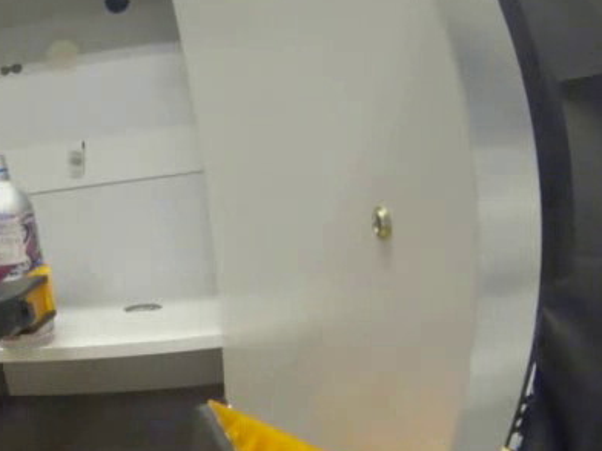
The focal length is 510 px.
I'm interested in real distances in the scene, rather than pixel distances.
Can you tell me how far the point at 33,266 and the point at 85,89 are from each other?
32.7 cm

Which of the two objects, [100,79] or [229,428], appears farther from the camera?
[100,79]

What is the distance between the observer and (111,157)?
0.586 m

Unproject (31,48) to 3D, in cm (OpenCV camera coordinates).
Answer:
(-33.9, -27.9, 54.8)

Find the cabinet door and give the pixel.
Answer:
[323, 120]

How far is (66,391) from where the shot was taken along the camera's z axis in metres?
0.597

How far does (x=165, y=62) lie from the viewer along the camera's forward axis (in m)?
0.600

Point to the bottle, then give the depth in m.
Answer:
(6,220), 0.337 m

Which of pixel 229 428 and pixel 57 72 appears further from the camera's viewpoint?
pixel 57 72

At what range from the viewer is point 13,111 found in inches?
21.51

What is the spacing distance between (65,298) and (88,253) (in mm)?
75

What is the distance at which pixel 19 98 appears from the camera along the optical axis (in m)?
0.548

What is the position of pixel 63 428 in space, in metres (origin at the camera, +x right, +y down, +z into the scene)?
(-0.270, 0.295, 0.513)

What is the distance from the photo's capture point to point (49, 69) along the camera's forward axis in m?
0.557

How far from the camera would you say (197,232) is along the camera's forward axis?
620mm

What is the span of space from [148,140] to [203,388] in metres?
0.386

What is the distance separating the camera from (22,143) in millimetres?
552

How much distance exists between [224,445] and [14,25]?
0.670 metres
